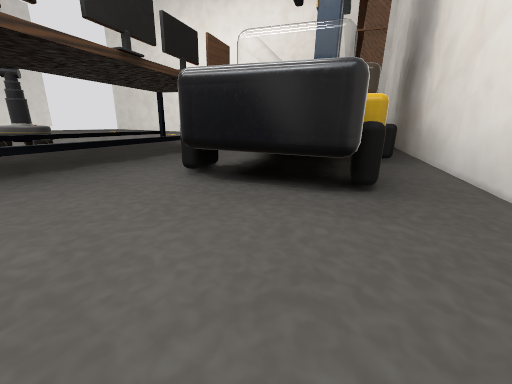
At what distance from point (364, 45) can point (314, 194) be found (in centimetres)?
272.4

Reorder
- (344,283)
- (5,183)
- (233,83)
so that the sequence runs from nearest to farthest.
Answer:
1. (344,283)
2. (233,83)
3. (5,183)

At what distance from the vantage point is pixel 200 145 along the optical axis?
54.29 inches

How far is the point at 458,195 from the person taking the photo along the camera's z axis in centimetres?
124.3

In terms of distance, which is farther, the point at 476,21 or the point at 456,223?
the point at 476,21

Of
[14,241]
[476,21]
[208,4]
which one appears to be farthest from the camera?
[208,4]

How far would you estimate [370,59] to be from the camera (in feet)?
9.73

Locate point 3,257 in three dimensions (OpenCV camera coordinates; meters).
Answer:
(-0.634, 0.165, 0.604)

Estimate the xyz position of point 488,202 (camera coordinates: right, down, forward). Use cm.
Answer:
(110.0, 5.0, 113.7)

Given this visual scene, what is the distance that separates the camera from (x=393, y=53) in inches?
205.77

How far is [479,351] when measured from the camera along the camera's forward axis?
37.8 cm

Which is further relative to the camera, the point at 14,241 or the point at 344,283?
the point at 14,241

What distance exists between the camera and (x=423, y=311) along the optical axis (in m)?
0.46

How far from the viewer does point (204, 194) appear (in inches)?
45.80

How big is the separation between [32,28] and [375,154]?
1994mm

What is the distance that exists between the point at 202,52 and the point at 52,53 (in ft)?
20.92

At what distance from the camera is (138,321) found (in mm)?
421

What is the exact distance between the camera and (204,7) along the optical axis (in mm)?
6860

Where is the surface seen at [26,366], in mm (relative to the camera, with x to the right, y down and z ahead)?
(-325, 247, 340)

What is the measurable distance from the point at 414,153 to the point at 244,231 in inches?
110.22

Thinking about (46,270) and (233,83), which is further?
(233,83)

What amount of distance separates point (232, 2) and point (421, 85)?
6.01 m

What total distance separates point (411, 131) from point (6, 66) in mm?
4455
